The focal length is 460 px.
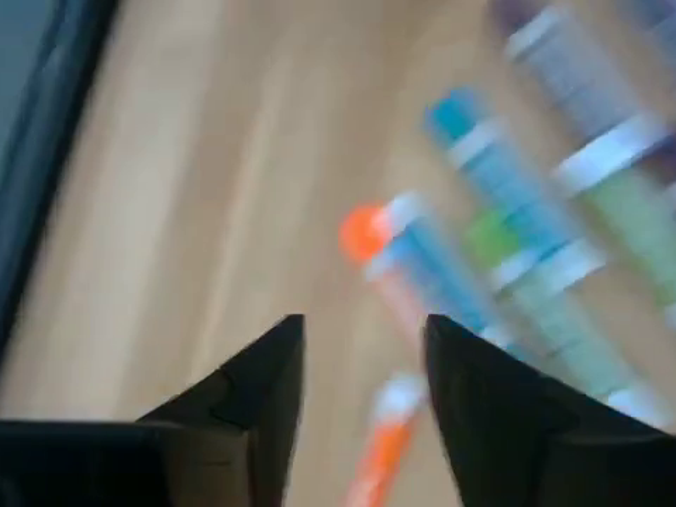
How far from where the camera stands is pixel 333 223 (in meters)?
0.268

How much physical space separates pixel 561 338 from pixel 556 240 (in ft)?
0.158

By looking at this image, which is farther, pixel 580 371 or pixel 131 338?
pixel 131 338

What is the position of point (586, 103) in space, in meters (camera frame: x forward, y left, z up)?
(0.247, -0.132, 0.080)

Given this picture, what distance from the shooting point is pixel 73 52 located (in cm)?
33.9

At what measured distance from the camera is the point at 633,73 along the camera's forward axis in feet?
0.803

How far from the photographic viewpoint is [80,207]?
321 millimetres

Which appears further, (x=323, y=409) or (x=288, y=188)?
(x=288, y=188)

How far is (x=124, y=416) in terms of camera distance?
0.273 m

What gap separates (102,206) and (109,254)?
0.122ft

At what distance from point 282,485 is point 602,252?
21.4cm

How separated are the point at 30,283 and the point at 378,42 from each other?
29.3cm

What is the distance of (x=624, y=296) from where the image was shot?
22.1cm

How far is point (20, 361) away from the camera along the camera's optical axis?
304mm

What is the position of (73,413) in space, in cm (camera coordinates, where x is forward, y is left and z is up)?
(28.3, 17.0, -10.3)

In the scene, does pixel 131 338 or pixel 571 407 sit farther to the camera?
pixel 131 338

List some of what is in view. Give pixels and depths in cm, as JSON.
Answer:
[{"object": "orange-capped marker", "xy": [407, 275], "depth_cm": 24.9}]

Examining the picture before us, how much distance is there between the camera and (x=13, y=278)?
311 mm
